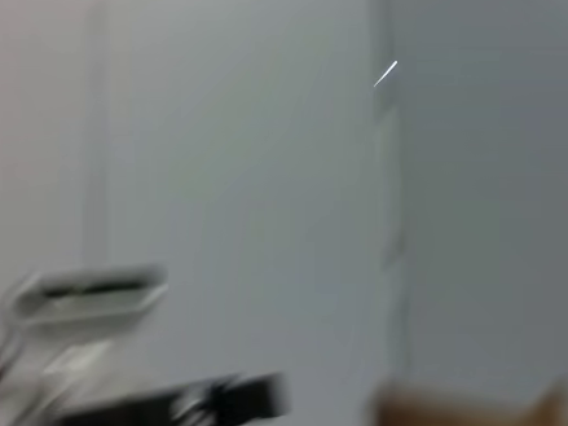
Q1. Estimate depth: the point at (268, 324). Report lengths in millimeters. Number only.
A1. 917

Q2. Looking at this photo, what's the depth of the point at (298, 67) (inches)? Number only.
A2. 38.5

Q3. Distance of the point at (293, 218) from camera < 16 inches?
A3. no

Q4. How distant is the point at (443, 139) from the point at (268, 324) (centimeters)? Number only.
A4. 30.6

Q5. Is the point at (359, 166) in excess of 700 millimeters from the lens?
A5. yes

